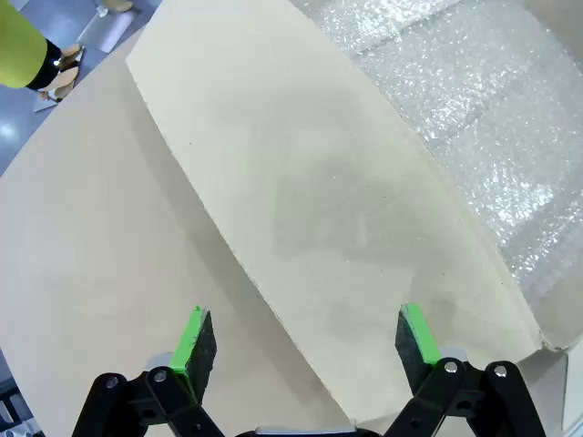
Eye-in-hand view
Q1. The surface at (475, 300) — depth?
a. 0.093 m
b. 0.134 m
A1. b

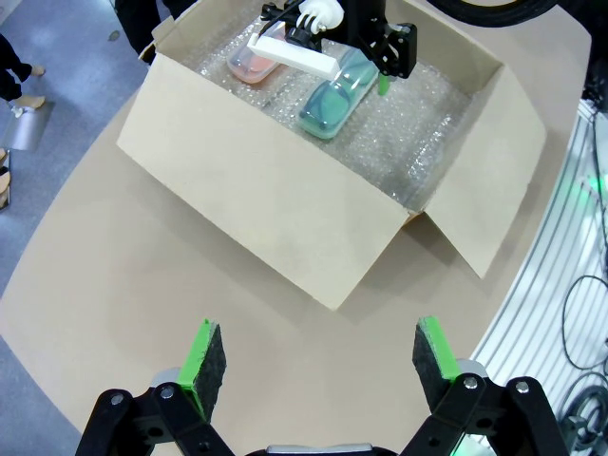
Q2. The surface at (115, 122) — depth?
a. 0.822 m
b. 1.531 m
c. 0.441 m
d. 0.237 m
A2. c

